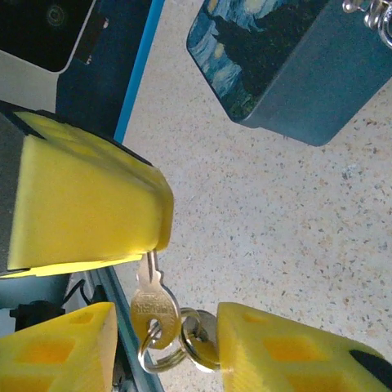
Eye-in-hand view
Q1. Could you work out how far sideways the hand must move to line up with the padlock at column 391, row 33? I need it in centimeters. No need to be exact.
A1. Right: 11 centimeters.

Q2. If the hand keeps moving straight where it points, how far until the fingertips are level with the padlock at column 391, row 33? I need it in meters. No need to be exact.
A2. 0.11 meters.

